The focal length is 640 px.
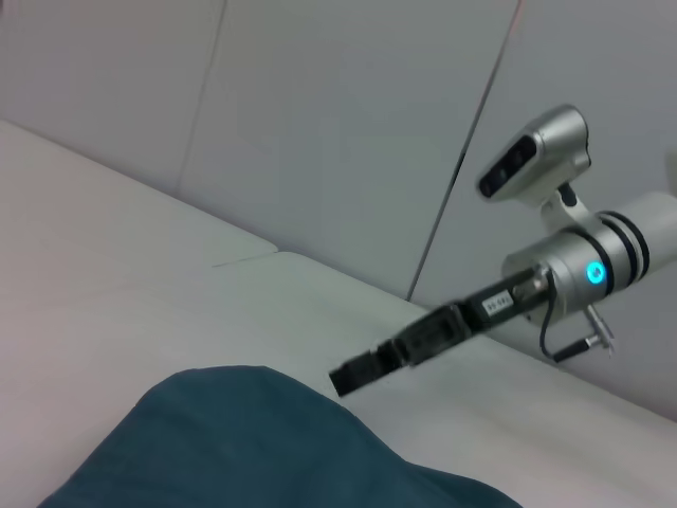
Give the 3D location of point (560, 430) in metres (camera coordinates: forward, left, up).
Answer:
(0.601, -0.211, -0.159)

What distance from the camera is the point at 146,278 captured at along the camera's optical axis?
625 millimetres

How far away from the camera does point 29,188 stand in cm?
76.7

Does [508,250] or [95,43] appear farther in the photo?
[95,43]

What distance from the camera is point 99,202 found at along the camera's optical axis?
0.810 meters

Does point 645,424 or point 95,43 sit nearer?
point 645,424

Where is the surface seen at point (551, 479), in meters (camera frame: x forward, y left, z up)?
(0.503, -0.170, -0.172)

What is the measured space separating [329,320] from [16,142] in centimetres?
58.0

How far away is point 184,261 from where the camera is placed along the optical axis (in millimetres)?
708

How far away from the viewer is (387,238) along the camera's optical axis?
85.9 centimetres

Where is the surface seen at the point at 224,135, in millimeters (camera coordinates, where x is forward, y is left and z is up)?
(924, 153, 175)

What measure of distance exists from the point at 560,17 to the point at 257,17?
1.277 feet

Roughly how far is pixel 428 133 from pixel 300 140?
17.7 centimetres

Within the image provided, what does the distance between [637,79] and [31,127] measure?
876mm

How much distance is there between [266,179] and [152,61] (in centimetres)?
24.5

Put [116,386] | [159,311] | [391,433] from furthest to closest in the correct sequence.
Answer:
[159,311], [391,433], [116,386]

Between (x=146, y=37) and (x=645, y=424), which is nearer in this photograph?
(x=645, y=424)

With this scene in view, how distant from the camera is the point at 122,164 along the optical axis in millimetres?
992

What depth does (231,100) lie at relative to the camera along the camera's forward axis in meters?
0.912

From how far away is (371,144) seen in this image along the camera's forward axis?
849 millimetres

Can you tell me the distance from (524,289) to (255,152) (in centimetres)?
55.9

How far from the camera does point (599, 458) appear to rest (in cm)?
57.0

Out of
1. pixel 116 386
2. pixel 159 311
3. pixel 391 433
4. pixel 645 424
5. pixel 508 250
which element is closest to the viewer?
pixel 116 386
